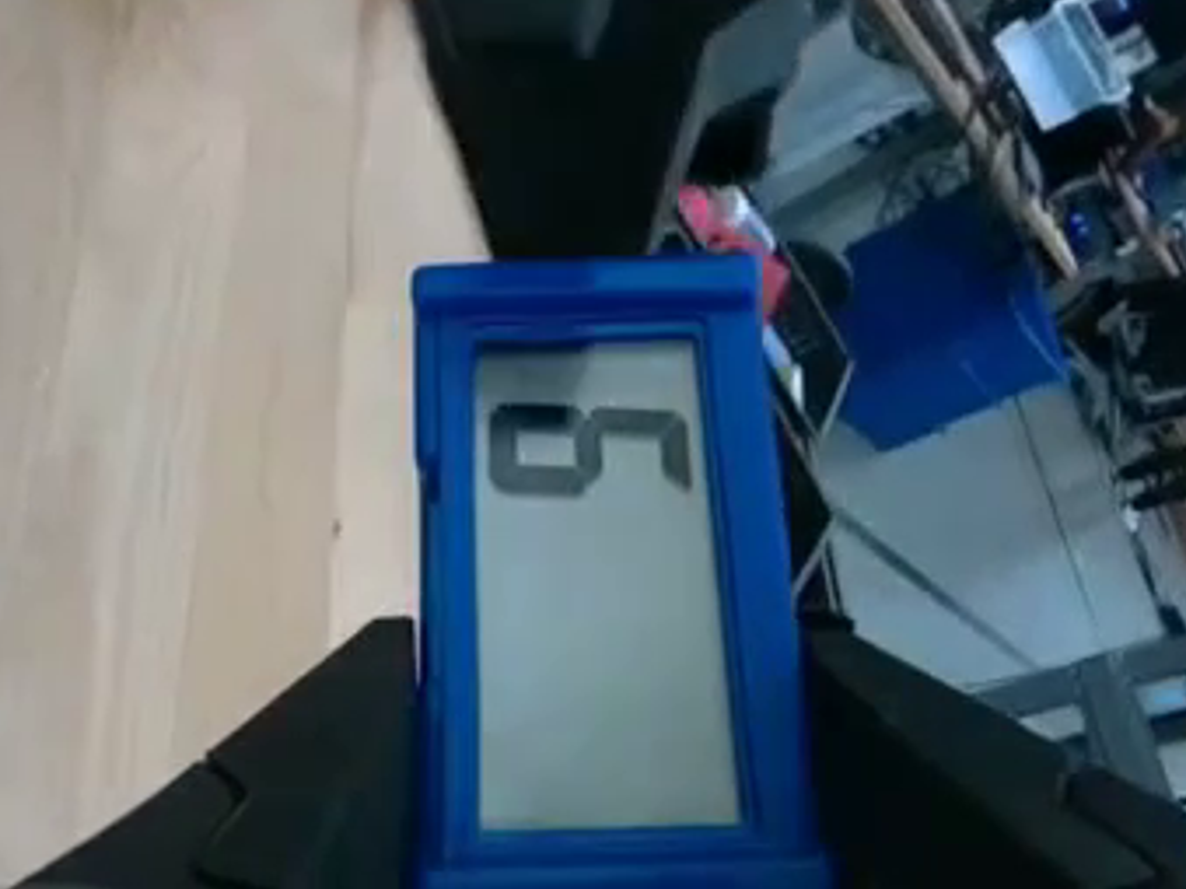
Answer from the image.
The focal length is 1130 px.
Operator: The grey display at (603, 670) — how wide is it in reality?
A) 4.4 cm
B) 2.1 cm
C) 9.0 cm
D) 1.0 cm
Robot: B)
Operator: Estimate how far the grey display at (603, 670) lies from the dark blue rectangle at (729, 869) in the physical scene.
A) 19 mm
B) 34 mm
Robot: A)
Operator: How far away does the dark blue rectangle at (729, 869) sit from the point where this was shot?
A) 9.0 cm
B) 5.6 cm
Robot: A)
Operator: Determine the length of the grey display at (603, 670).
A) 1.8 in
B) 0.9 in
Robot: A)
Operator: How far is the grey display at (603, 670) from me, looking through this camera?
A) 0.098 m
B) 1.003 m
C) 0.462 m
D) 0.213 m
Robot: A)
